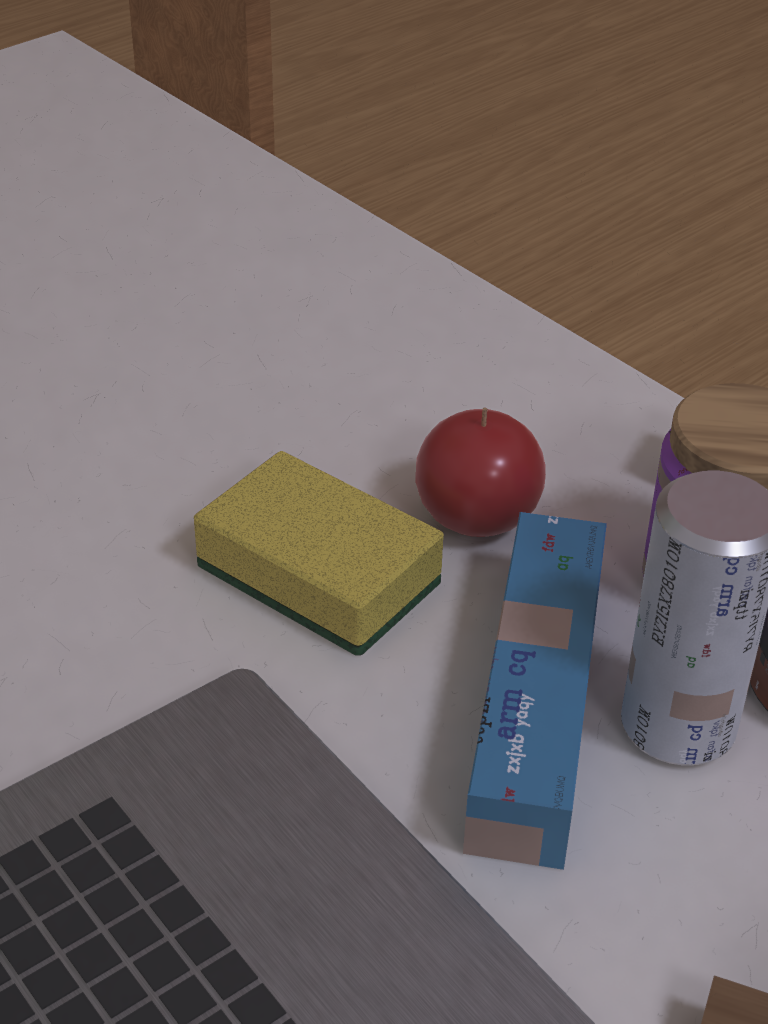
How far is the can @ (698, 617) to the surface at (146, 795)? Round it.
Approx. 10 inches.
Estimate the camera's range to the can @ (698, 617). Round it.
Approx. 26 inches.
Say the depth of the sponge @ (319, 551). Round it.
Approx. 30 inches.
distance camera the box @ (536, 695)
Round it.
Approx. 27 inches.
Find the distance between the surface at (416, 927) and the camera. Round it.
Approx. 25 inches.
